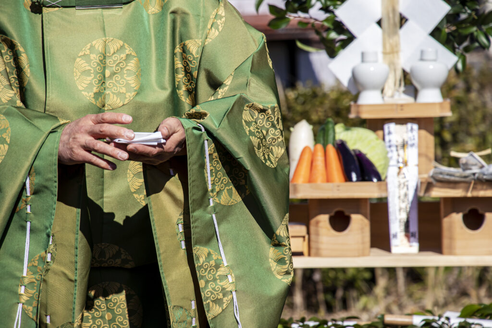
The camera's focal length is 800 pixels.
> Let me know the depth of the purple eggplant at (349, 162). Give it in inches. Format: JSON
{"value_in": 77.4}
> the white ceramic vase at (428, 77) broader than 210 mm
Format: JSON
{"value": false}
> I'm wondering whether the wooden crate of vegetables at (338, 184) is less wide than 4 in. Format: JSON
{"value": false}
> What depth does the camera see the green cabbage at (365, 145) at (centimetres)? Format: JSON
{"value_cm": 204.4}
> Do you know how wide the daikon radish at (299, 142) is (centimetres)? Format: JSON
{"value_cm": 6.5}
